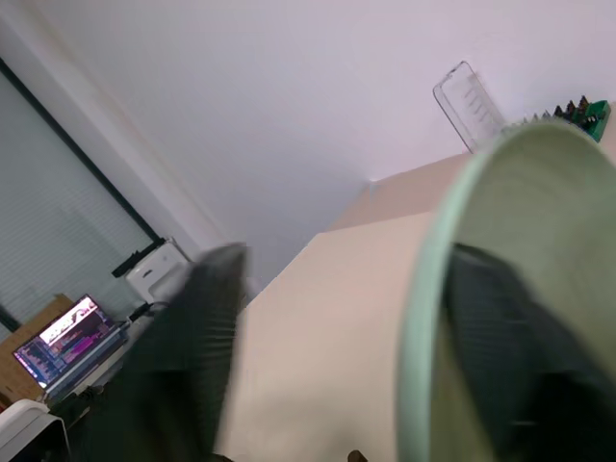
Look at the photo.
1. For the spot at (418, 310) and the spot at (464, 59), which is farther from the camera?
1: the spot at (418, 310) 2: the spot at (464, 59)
2: the spot at (464, 59)
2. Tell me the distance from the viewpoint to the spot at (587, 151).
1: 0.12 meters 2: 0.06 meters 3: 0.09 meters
1: 0.12 meters
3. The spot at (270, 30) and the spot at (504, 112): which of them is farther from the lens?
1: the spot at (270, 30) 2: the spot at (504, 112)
1: the spot at (270, 30)
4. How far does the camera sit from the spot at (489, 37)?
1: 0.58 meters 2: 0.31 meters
1: 0.58 meters
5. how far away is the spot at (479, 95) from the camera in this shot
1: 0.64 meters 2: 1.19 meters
1: 0.64 meters
